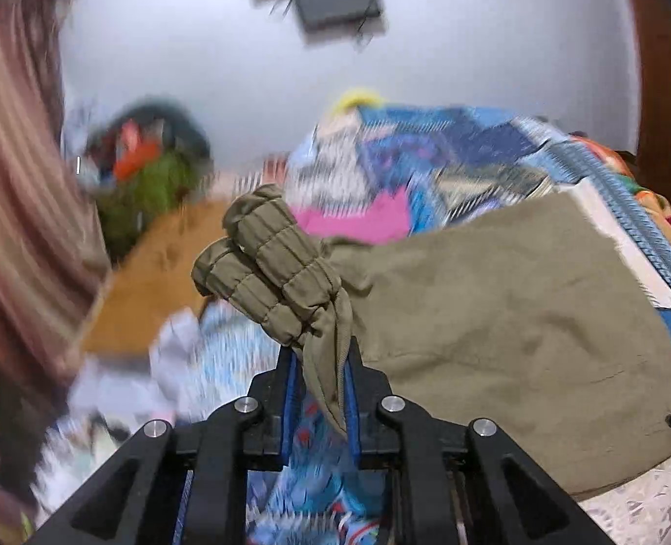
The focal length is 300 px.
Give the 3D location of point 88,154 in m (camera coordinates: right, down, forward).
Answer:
(-1.455, -0.708, 1.231)

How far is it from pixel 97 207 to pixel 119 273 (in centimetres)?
100.1

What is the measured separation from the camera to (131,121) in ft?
3.866

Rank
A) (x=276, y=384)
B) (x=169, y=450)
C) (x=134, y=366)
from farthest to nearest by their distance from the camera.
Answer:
(x=134, y=366)
(x=276, y=384)
(x=169, y=450)

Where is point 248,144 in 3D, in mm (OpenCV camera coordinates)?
(-486, -727, 1542)

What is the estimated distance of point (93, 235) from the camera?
121.1 centimetres

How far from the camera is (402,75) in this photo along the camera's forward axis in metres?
1.301

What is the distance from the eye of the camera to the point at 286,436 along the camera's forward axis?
0.071 metres

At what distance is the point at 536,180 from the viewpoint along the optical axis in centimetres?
41.5

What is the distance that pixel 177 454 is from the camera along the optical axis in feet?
0.198

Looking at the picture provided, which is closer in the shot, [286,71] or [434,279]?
[434,279]

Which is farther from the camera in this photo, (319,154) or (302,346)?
(319,154)

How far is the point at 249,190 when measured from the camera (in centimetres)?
92.8

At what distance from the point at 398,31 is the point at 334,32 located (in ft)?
1.058

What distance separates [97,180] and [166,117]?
50.4 centimetres

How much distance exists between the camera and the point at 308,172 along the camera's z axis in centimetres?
67.7

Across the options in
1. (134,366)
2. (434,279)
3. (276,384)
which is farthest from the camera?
(134,366)

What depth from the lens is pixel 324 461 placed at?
0.167 meters

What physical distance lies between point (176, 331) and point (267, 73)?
1448 millimetres

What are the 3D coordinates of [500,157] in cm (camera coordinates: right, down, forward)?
(36.3, -25.0, 55.2)

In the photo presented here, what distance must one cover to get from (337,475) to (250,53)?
169.4 centimetres

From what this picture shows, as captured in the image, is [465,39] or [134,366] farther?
[465,39]

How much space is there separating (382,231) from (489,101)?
5.026ft
